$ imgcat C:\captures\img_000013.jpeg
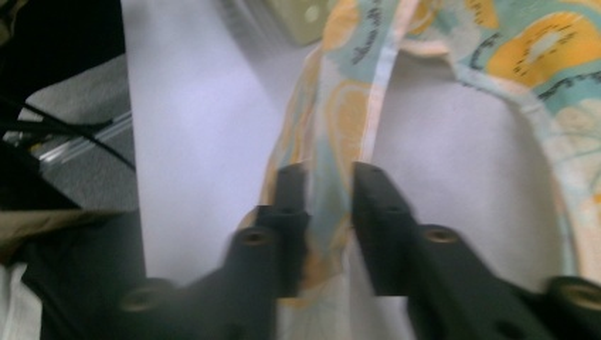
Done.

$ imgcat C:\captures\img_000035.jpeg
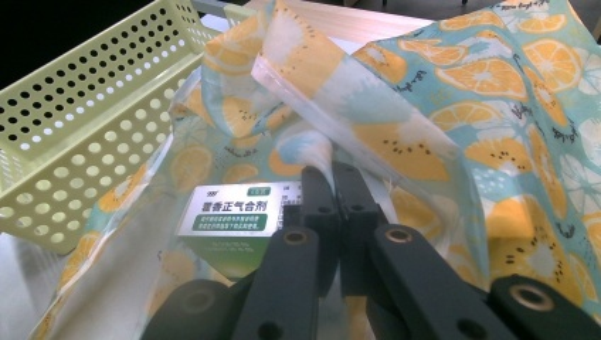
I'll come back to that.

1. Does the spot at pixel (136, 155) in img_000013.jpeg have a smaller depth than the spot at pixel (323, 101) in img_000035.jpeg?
No
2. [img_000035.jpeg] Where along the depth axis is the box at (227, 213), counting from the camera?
115 millimetres
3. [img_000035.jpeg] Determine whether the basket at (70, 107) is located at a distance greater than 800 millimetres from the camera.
No
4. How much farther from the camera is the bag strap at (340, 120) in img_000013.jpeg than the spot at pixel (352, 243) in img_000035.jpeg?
48 millimetres
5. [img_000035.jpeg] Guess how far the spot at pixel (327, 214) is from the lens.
79 millimetres
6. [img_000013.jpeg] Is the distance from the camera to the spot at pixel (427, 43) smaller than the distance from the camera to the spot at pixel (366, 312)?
No
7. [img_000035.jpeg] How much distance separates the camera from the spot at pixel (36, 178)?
229 millimetres
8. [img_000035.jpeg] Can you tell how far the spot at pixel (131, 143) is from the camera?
268 millimetres
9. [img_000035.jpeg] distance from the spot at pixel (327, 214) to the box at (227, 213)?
50 millimetres
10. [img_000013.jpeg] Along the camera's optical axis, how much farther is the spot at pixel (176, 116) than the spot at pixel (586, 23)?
64 millimetres
